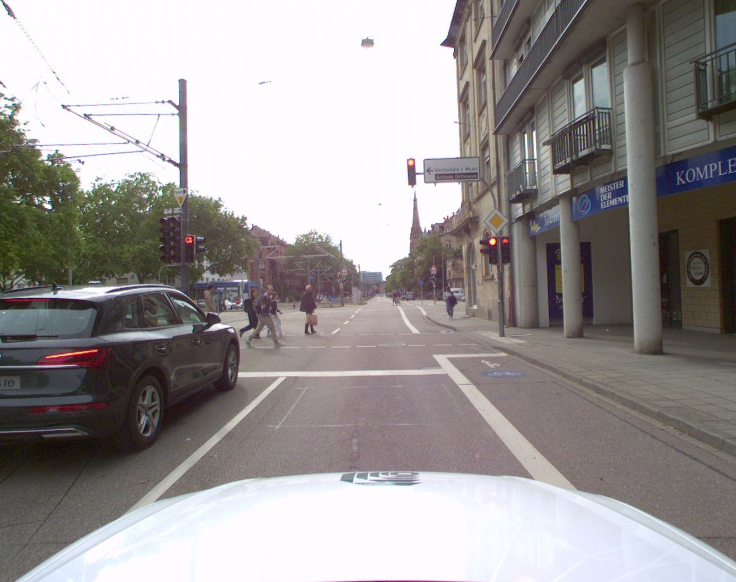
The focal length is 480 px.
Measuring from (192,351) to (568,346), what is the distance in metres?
8.34

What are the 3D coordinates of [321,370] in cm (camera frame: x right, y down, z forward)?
(-88, 149, 913)

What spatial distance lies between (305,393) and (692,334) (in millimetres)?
10742

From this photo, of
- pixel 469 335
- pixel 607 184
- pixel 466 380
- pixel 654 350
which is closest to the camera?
pixel 466 380

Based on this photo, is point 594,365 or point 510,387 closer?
point 510,387

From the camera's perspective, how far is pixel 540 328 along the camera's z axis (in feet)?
54.4

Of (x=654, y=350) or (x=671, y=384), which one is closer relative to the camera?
(x=671, y=384)

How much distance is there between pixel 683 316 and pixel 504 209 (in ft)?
22.1

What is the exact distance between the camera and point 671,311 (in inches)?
599

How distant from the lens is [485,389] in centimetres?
712

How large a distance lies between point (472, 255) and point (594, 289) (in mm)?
9276

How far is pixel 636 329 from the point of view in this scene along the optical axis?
959 cm

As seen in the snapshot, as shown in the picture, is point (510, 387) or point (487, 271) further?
point (487, 271)

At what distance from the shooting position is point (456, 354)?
1093 centimetres

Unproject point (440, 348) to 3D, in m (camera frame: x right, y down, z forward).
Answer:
(1.86, 1.45, 12.22)

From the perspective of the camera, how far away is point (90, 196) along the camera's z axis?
7603 cm

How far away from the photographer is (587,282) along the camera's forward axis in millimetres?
17001

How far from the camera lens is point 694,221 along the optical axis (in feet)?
43.8

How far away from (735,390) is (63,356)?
7502 millimetres

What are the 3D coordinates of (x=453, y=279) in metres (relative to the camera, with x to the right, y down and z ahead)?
(13.74, -1.83, 77.28)

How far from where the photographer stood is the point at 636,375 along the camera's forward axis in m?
7.23

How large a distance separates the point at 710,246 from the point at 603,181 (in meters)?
4.01

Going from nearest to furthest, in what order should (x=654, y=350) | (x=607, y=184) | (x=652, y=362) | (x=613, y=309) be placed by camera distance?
(x=652, y=362)
(x=654, y=350)
(x=607, y=184)
(x=613, y=309)
